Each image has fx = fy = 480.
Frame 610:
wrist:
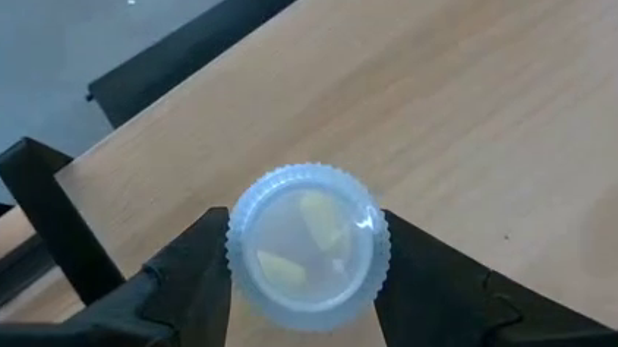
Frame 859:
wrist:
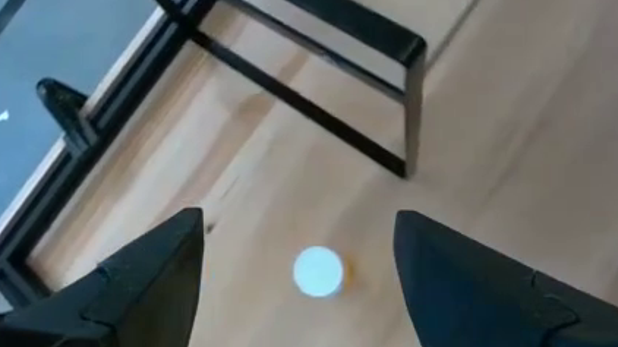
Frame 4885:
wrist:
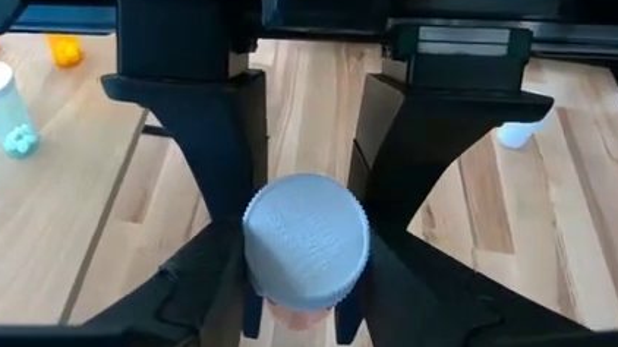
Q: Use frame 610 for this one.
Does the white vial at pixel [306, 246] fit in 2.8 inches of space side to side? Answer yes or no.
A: yes
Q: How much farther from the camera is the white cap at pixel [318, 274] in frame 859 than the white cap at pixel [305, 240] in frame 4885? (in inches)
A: 6.2 inches
